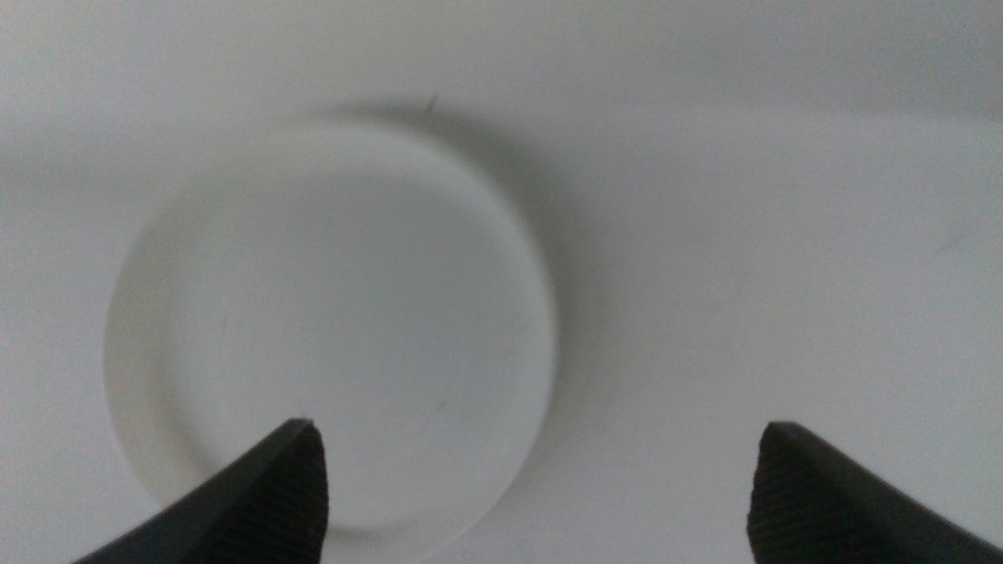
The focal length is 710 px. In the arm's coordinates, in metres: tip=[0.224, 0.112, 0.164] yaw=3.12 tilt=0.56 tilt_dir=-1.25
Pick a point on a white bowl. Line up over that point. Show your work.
White bowl: pixel (328, 339)
Where the gripper would land: (605, 433)
Gap right in the image: about -0.115 m
Gap up in the image: about 0.037 m
Image right, in the arm's axes = (cos(yaw), sin(yaw)) = (cos(3.12), sin(3.12)) = (-1.000, 0.022)
Image up, in the arm's axes = (-sin(yaw), cos(yaw)) = (-0.022, -1.000)
Move = gap right * image right + gap up * image up = -0.115 * (-1.000, 0.022) + 0.037 * (-0.022, -1.000) = (0.114, -0.040) m
New position = tip + move = (0.224, 0.112) + (0.114, -0.040) = (0.338, 0.072) m
Length of the move = sqrt(0.114^2 + (-0.040)^2) = 0.121 m
Lined up before moving (within 0.02 m)? 0.121 >= 0.02, so no
